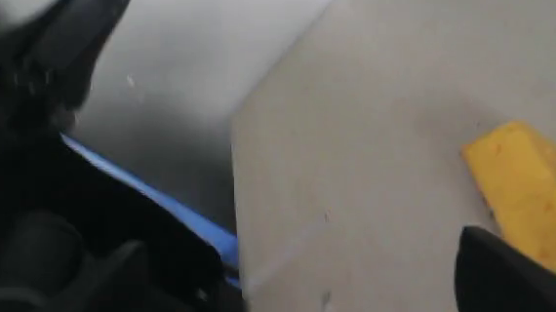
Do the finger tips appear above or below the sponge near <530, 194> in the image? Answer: below
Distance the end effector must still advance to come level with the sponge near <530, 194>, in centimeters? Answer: 9.0
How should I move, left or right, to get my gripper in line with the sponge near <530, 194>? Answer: right
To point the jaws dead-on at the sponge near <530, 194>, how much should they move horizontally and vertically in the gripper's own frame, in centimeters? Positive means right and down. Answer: 10.4, 2.5
